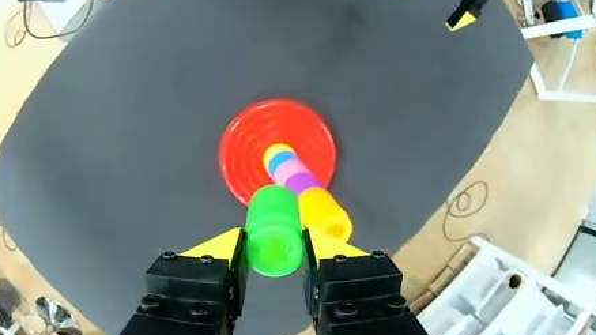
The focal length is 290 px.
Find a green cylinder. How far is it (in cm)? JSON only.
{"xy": [275, 232], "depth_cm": 9.9}
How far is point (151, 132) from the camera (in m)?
0.42
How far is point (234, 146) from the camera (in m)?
0.41
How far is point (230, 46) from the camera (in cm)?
42.0
